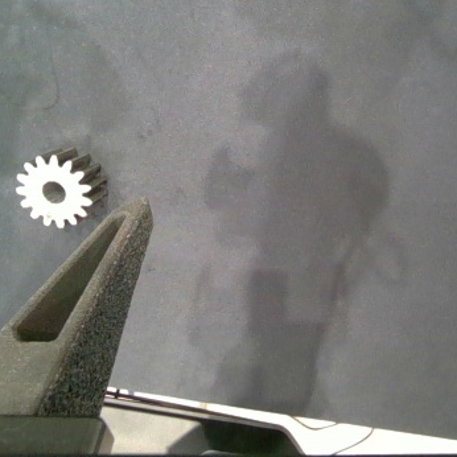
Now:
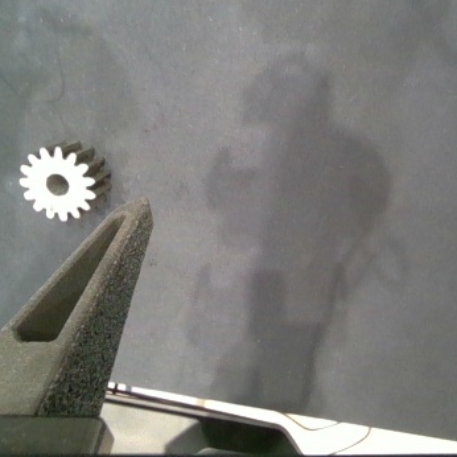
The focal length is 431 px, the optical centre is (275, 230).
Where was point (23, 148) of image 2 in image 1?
[18, 156]
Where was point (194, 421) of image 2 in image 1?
[196, 424]
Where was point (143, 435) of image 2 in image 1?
[145, 437]
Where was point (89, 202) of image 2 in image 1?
[85, 209]
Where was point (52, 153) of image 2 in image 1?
[47, 161]
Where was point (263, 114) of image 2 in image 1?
[258, 117]
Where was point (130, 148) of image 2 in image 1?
[126, 154]
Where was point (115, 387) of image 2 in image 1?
[117, 392]
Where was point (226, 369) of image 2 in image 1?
[227, 371]
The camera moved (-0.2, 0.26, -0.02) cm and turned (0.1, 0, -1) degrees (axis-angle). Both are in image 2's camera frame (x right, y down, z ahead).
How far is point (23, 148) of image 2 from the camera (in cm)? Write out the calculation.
In image 1: (18, 156)
Lens distortion: small
With the camera's turn undone = (18, 156) rotated by (-0.1, 0, 1) degrees = (19, 152)
Shift in x = 19 - 23 = -4 px, too small to triangulate
Depth by eye ≈ 30.5 cm
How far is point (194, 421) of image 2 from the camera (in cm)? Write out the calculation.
In image 1: (196, 424)
Lens distortion: small
With the camera's turn undone = (196, 424) rotated by (-0.1, 0, 1) degrees = (193, 423)
Shift in y = 423 - 421 = 2 px, too small to triangulate
Depth by eye ≈ 43.5 cm
